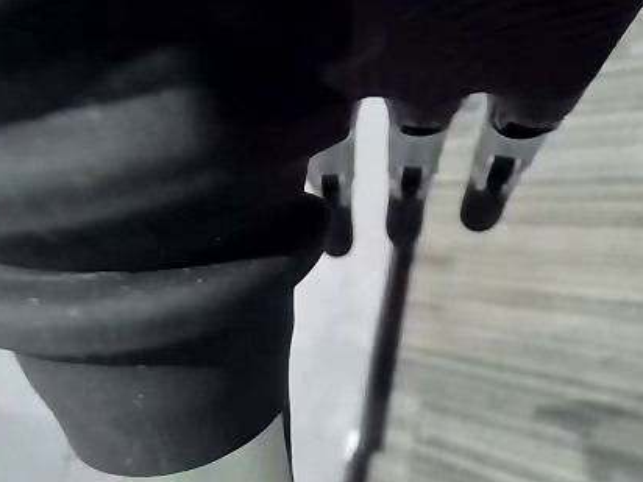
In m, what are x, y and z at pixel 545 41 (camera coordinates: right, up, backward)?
(0.035, 0.031, -0.073)

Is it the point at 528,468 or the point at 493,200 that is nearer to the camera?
the point at 493,200

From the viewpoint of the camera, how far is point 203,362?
0.204 feet

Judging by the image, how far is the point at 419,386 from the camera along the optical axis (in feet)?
2.219

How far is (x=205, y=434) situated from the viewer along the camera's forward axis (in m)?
0.066

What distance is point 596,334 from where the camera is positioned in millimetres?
539

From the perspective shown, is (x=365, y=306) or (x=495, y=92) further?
(x=365, y=306)

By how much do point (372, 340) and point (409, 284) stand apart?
114 millimetres

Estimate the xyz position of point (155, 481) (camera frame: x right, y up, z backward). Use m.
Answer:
(-0.023, -0.034, -0.067)

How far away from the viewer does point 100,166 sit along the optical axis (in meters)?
0.049

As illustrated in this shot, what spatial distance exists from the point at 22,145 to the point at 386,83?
5.5cm

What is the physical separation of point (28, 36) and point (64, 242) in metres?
0.020

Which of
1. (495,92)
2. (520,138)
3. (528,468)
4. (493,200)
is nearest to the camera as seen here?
(495,92)

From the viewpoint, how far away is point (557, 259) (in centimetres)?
59.0

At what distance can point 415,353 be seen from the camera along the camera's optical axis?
0.692 metres

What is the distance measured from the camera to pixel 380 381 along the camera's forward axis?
27.06 inches

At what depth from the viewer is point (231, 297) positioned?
59 mm

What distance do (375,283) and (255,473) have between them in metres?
0.602

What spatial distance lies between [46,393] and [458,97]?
8.2cm

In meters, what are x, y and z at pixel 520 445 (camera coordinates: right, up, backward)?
(0.257, -0.263, -0.565)

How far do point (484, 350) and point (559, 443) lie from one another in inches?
5.84

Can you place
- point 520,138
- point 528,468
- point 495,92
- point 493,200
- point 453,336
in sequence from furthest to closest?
point 453,336, point 528,468, point 493,200, point 520,138, point 495,92

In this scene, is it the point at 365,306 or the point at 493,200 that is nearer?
the point at 493,200
